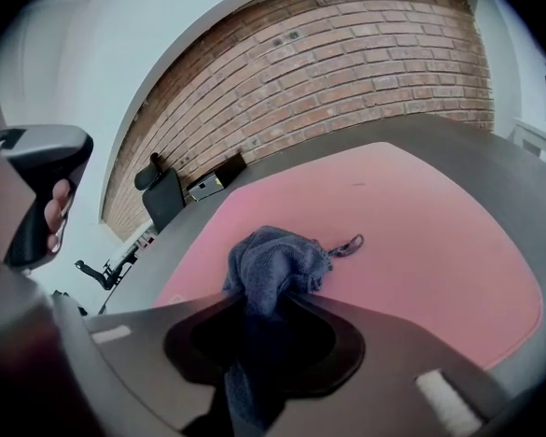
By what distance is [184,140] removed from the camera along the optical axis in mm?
676

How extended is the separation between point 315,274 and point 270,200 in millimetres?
190

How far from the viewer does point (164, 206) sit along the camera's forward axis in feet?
2.659

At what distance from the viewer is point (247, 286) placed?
0.095 meters

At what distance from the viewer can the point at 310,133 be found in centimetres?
56.1

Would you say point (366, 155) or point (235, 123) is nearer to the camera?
point (366, 155)

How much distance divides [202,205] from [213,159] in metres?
0.377

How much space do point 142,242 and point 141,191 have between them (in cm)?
73.2

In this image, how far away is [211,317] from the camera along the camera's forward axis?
0.191 feet

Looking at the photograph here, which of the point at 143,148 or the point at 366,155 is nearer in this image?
the point at 366,155

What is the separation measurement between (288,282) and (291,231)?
0.289ft

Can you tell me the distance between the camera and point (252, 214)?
0.856ft

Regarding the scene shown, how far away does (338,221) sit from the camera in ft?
0.514

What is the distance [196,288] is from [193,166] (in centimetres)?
83.6

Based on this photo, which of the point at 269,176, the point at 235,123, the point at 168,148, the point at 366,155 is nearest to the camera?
the point at 366,155

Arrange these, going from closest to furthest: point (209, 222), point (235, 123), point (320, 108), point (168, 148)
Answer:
point (209, 222)
point (320, 108)
point (235, 123)
point (168, 148)

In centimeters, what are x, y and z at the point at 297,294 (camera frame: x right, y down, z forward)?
(1.7, 5.2, 9.0)

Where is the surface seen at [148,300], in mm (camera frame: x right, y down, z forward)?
(-235, 156, 190)

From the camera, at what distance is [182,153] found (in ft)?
2.396

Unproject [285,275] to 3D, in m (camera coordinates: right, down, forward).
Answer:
(0.009, 0.042, 0.099)

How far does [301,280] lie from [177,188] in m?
0.883

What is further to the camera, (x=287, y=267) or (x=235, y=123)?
(x=235, y=123)

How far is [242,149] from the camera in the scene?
667mm
